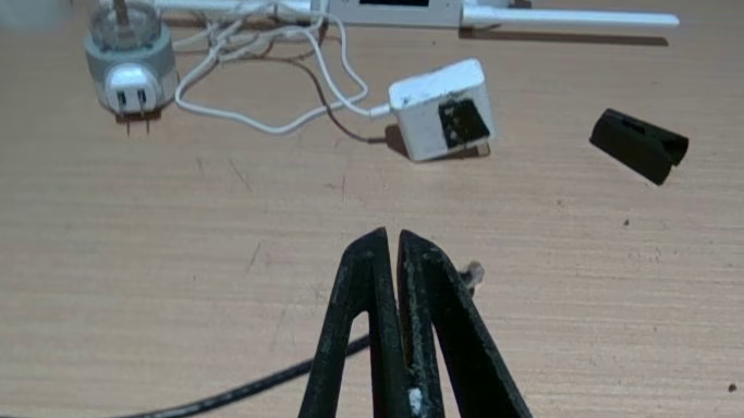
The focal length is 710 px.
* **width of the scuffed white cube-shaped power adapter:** 0.056 m.
